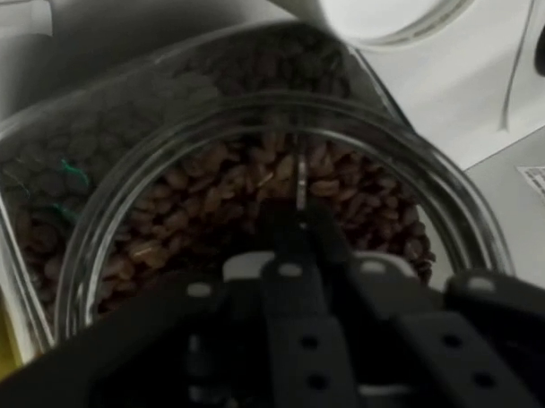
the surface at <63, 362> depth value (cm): 9.8
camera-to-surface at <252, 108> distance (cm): 18.0
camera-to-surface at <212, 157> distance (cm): 19.2
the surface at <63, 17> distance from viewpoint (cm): 25.0
